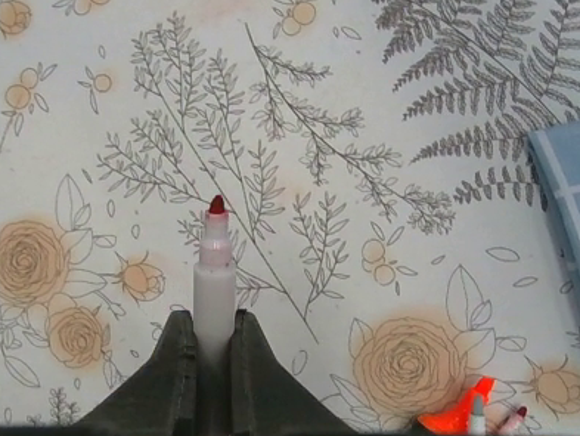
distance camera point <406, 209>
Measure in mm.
241mm
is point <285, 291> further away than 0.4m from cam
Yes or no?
no
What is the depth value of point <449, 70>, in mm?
246mm
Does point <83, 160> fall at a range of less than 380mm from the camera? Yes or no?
yes
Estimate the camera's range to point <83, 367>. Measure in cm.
24.3cm
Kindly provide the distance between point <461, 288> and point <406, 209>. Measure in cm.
3.8cm
